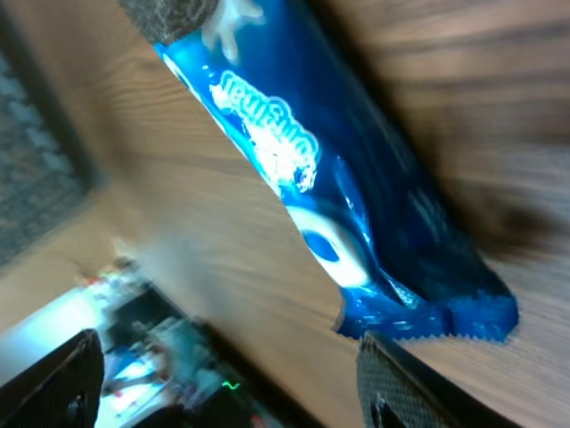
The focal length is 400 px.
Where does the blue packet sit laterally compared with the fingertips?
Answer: 0.2 cm to the right
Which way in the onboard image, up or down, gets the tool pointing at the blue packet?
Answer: up
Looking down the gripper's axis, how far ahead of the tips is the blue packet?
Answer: 4.6 cm
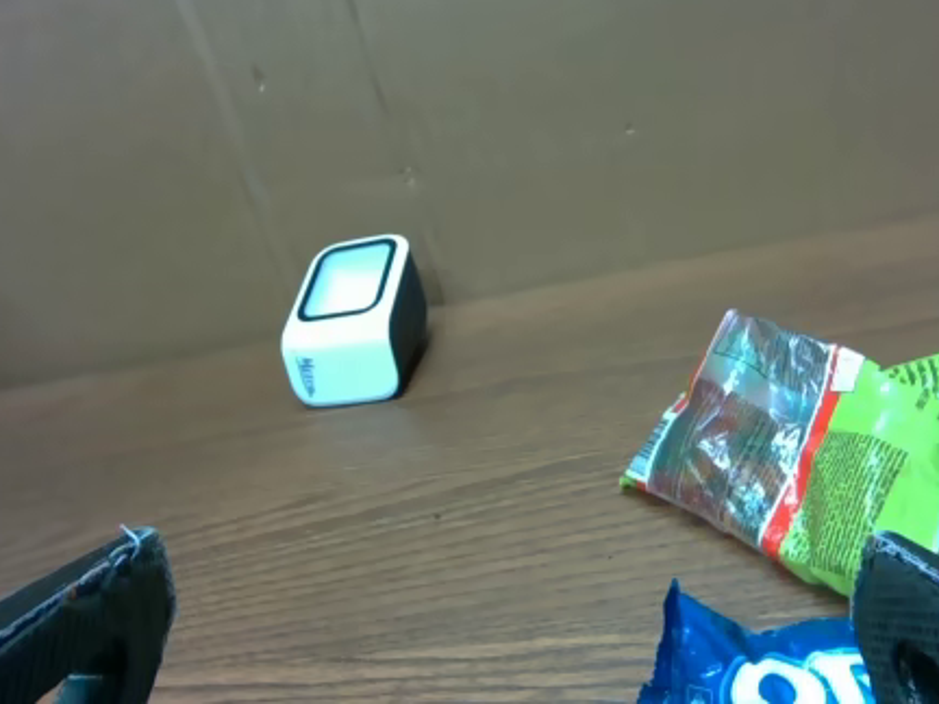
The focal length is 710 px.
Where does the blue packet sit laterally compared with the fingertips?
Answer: 7.0 cm to the right
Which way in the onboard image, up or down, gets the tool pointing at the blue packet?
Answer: down
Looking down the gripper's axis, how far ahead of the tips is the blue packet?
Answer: 8.9 cm
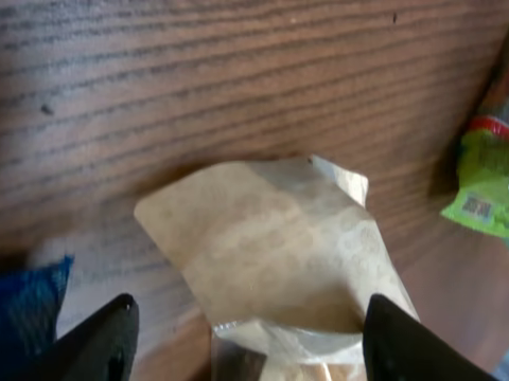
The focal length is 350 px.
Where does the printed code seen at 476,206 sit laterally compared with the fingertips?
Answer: 16.9 cm to the right
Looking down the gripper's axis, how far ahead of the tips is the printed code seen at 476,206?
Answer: 14.8 cm
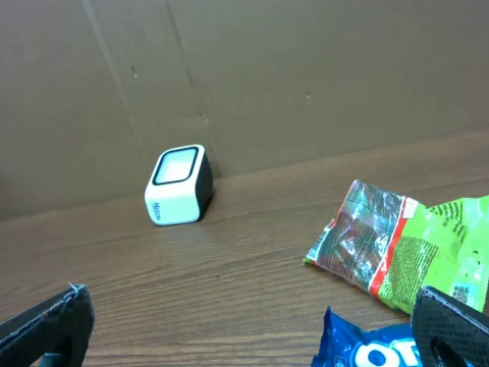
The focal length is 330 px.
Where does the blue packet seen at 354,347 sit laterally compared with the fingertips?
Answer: 7.1 cm to the right
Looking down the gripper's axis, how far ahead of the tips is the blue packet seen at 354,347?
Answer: 8.9 cm
